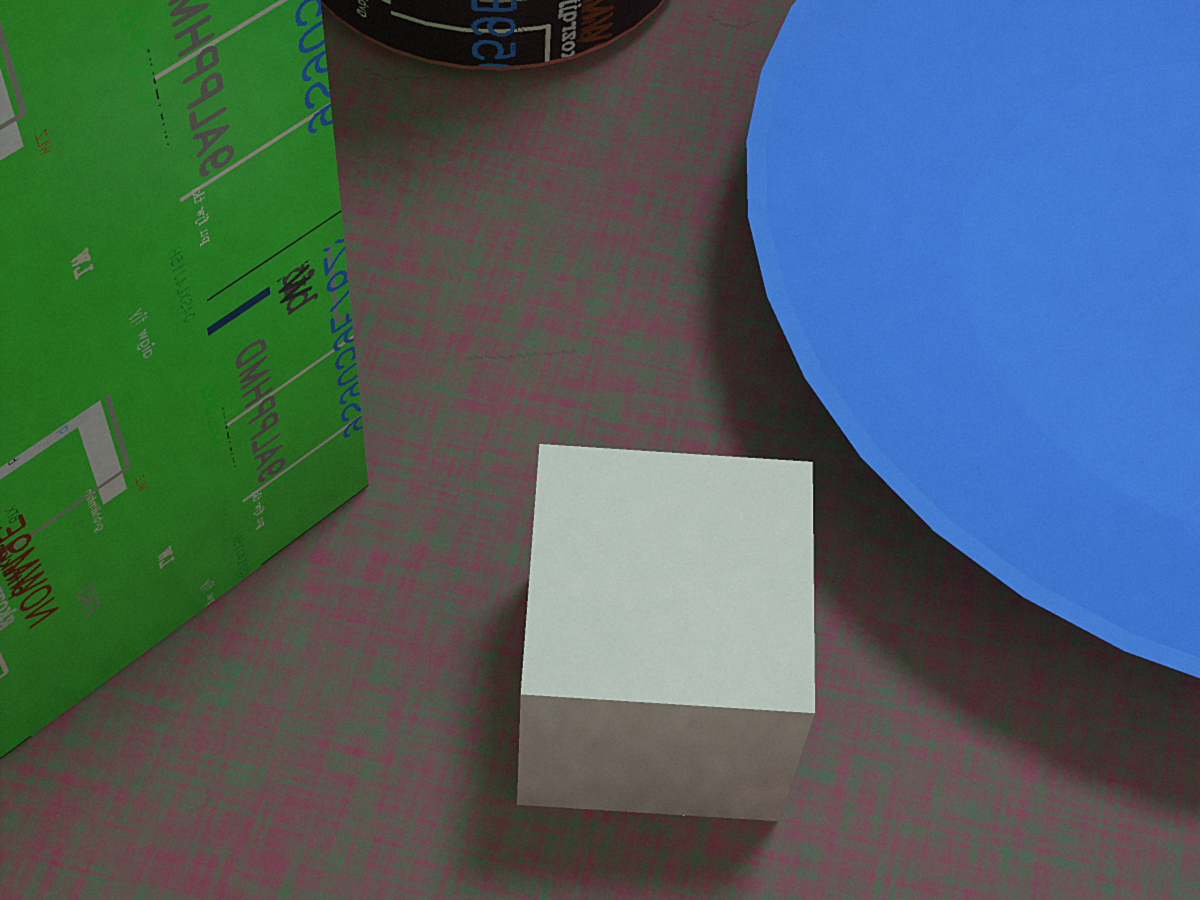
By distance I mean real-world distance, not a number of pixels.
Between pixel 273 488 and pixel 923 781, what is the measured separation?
0.101m

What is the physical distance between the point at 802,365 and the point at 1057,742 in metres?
0.066

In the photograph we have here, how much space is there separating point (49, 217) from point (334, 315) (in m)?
0.060

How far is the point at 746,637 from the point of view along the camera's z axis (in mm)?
254

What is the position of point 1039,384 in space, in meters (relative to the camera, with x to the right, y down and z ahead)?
(0.070, -0.010, 0.317)

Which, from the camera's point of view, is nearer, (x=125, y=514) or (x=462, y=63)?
(x=125, y=514)

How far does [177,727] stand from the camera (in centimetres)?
28.3

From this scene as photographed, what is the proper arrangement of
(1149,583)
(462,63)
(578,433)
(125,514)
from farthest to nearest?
(462,63), (578,433), (1149,583), (125,514)

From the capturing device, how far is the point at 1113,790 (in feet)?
0.936

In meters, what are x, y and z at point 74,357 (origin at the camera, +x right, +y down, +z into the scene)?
(-0.060, -0.011, 0.228)

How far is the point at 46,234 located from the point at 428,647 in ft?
0.336

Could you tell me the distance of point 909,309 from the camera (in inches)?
12.47

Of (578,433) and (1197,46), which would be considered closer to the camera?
(578,433)

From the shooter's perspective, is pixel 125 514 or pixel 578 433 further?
pixel 578 433

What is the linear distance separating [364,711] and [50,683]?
0.044 meters

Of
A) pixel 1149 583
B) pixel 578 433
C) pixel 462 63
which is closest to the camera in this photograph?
pixel 1149 583

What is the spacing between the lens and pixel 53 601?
26.1 centimetres

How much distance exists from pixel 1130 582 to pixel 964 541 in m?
0.027

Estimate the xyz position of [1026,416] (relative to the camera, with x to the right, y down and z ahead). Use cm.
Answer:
(6.7, -0.5, 31.3)

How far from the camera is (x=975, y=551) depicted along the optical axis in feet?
0.906

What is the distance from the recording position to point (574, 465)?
0.874ft

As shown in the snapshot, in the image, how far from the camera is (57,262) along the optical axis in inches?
8.44

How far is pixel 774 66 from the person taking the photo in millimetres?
321
